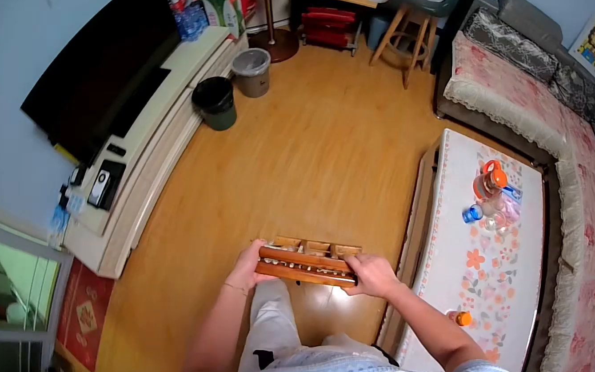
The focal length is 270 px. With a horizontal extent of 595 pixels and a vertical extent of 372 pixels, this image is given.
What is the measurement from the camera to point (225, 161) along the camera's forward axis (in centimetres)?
159.9

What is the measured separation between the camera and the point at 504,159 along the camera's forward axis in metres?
1.128

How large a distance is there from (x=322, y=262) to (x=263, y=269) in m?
0.137

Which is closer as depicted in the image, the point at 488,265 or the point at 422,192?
the point at 488,265

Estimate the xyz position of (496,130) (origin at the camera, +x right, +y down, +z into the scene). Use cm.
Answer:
(129.3, -37.6, 141.2)

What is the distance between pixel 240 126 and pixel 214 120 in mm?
201

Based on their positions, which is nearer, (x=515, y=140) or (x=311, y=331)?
(x=311, y=331)

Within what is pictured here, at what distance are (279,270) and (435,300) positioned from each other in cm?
69.7

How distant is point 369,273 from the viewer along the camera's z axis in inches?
21.31

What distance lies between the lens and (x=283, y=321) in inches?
31.46

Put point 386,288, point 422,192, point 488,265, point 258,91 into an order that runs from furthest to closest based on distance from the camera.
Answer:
point 258,91
point 422,192
point 488,265
point 386,288

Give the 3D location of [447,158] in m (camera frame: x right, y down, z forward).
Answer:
(0.689, -0.132, 1.114)

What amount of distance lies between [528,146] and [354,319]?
5.428ft

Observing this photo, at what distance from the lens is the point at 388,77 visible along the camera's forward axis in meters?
1.788

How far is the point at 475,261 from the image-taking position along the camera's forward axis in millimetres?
940

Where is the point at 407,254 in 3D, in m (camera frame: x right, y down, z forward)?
(0.552, 0.348, 1.262)

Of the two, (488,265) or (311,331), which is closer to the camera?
(488,265)

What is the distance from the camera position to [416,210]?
135.0 cm

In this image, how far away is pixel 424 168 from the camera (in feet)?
4.788

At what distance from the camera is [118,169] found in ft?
3.686

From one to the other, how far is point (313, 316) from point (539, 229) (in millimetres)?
1260

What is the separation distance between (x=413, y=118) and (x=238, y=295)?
5.395 feet

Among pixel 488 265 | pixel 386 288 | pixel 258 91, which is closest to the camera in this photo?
pixel 386 288
